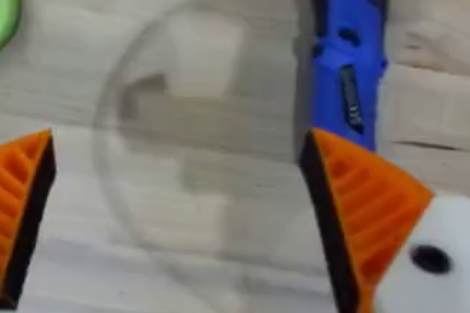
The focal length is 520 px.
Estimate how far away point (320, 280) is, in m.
0.433
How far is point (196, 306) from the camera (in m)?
0.438
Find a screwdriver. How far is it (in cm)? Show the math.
Pixel: (347, 27)
Edges: (315, 28), (385, 30)
Size in pixels = √((385 − 315)² + (30 − 28)²) = 70 px
Real size ≈ 4.8 cm
Distance = focal length × real size / size in pixels = 520 × 4.8 / 70 = 35.7 cm
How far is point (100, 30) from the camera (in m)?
0.406
